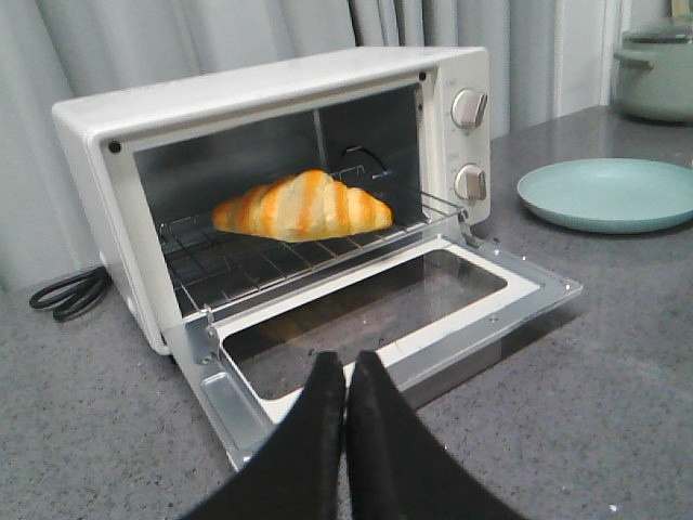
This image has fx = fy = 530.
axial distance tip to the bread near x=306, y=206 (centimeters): 30.9
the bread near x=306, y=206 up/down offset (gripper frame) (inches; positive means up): -2.1
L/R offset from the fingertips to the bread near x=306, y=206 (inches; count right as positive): -1.1
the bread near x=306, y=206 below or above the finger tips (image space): above
